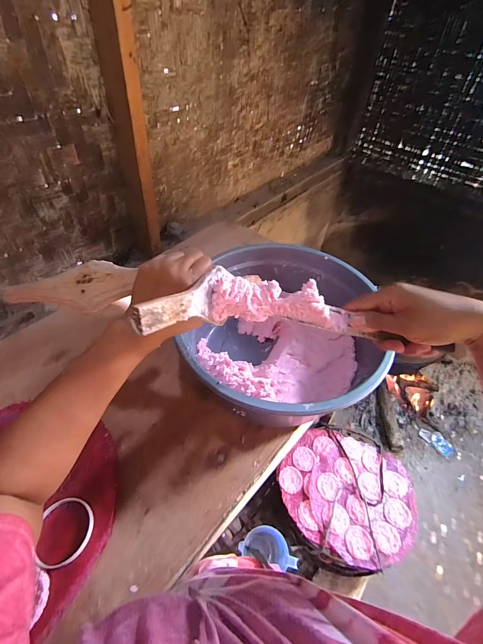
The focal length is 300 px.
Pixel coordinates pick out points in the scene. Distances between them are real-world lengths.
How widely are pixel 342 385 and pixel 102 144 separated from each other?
0.869 meters

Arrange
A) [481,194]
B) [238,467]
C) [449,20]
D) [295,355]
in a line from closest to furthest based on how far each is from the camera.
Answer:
1. [238,467]
2. [295,355]
3. [449,20]
4. [481,194]

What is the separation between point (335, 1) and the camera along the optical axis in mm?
1163

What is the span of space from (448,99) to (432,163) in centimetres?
27.4

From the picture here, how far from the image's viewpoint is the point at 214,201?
1.281 m

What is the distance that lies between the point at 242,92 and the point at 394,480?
4.686 feet

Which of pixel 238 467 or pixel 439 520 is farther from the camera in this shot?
pixel 439 520

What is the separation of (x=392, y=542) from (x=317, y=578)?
258 millimetres

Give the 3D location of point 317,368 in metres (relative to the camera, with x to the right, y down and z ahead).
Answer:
(0.155, 0.096, 0.618)

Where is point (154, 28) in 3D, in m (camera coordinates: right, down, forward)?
(-0.215, -0.727, 0.745)

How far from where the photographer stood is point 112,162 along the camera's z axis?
0.870 m

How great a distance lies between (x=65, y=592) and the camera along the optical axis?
1.395 feet

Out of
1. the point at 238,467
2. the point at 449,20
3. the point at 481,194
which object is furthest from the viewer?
the point at 481,194

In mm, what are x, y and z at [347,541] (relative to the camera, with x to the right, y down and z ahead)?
(315, 652, 891)

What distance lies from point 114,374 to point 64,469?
11.2 cm

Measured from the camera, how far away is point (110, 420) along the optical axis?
60.0 centimetres

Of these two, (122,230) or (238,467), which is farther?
(122,230)

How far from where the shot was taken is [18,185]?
2.418 feet

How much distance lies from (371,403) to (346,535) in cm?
90.8

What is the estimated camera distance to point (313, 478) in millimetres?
1011

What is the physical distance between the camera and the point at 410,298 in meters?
0.304

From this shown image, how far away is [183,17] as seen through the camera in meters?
0.782

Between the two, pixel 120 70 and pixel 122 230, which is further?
pixel 122 230
